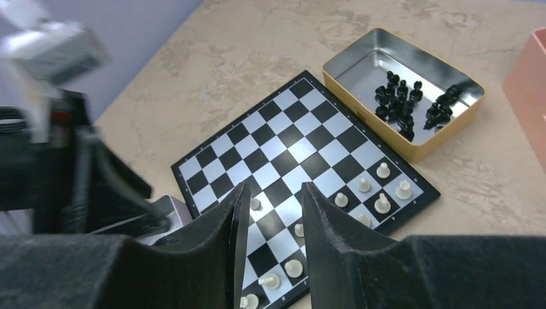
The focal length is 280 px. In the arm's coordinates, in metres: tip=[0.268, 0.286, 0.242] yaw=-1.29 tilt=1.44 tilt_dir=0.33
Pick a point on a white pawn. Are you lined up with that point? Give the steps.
White pawn: at (342, 197)
Where the gripper would land if it went straight down: (337, 263)
Offset right in the image ~ 0.017 m
Offset up in the image ~ 0.070 m
Image right, in the arm's axes = (cos(yaw), sin(yaw)) = (cos(-1.29), sin(-1.29)) = (0.277, -0.961)
Image up, in the arm's axes = (-sin(yaw), cos(yaw)) = (0.961, 0.277)
Move = offset right * image right + offset up * image up = 0.017 * (0.277, -0.961) + 0.070 * (0.961, 0.277) = (0.072, 0.003) m
Target = tip + move = (0.268, 0.286) + (0.072, 0.003) = (0.340, 0.289) m
Distance to move = sqrt(0.072**2 + 0.003**2) = 0.072 m
Lined up (within 0.02 m)? 0.072 >= 0.02, so no
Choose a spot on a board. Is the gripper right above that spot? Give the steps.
Board: at (298, 141)
Where the gripper would land if it went straight down: (337, 263)
Offset right in the image ~ -0.037 m
Offset up in the image ~ 0.169 m
Image right, in the arm's axes = (cos(yaw), sin(yaw)) = (cos(-1.29), sin(-1.29)) = (0.277, -0.961)
Image up, in the arm's axes = (-sin(yaw), cos(yaw)) = (0.961, 0.277)
Move = offset right * image right + offset up * image up = -0.037 * (0.277, -0.961) + 0.169 * (0.961, 0.277) = (0.152, 0.082) m
Target = tip + move = (0.268, 0.286) + (0.152, 0.082) = (0.420, 0.368) m
Distance to move = sqrt(0.152**2 + 0.082**2) = 0.173 m
Lined up (within 0.02 m)? 0.173 >= 0.02, so no
